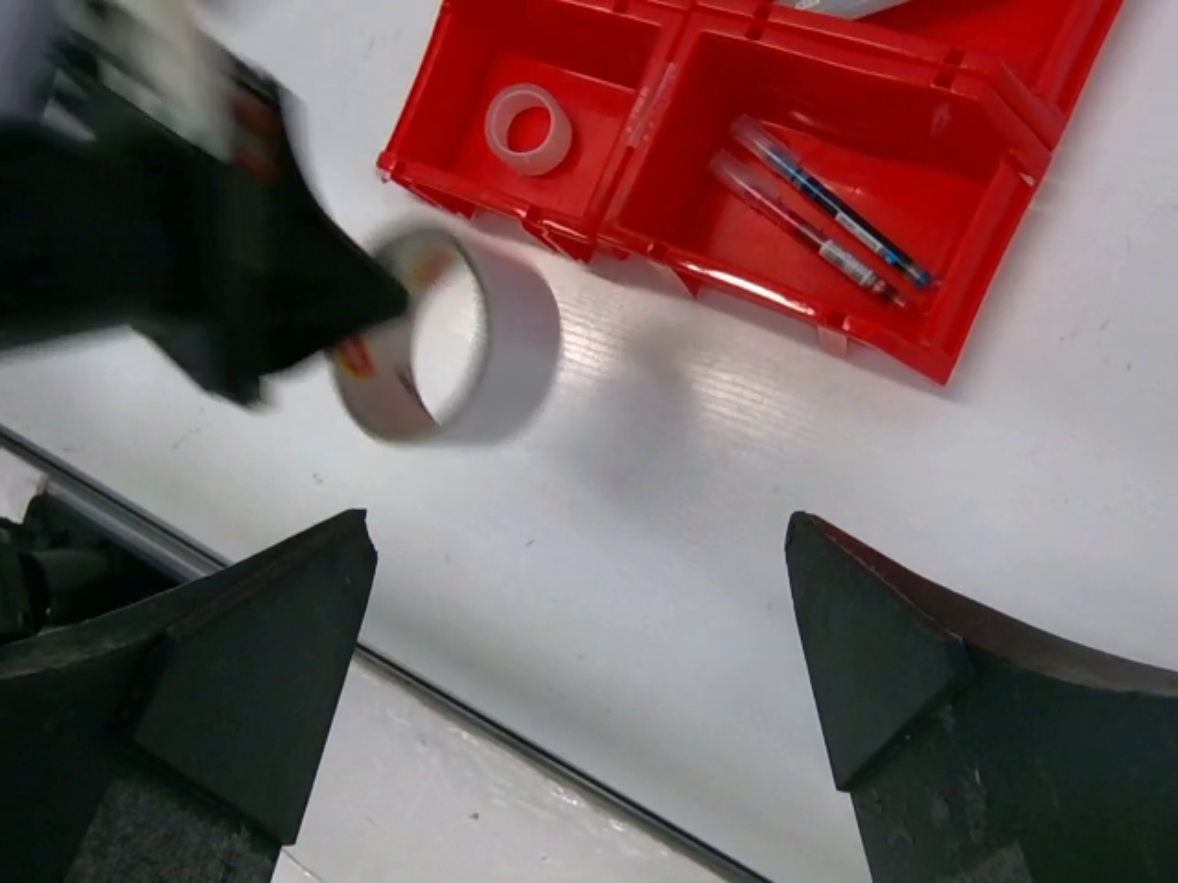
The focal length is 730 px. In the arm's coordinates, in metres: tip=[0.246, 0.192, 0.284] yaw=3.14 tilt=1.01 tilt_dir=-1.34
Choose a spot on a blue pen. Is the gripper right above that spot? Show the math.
Blue pen: pixel (762, 146)
Where the gripper would land: (760, 515)
Error right in the picture: about 0.008 m
Error up in the picture: about 0.205 m
Picture right, in the arm's axes = (cos(yaw), sin(yaw)) = (cos(3.14), sin(3.14)) = (-1.000, 0.002)
Picture up, in the arm's axes = (-sin(yaw), cos(yaw)) = (-0.002, -1.000)
Move = error right * picture right + error up * picture up = 0.008 * (-1.000, 0.002) + 0.205 * (-0.002, -1.000) = (-0.008, -0.205) m
Goal = tip + move = (0.246, 0.192) + (-0.008, -0.205) = (0.238, -0.013) m
Length of the move = sqrt((-0.008)^2 + (-0.205)^2) = 0.205 m
Lined up (within 0.02 m)? 0.205 >= 0.02, so no
